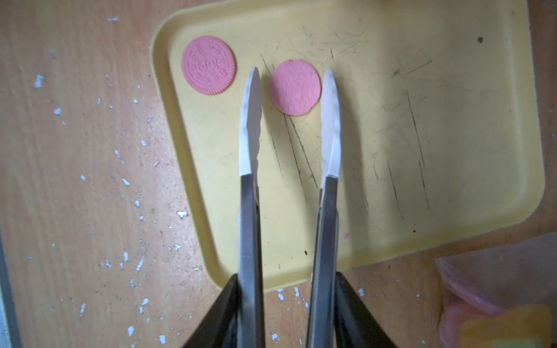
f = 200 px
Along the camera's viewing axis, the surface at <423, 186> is 18.0 cm out.
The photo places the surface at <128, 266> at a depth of 17.4 cm.
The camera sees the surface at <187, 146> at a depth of 16.6 cm.
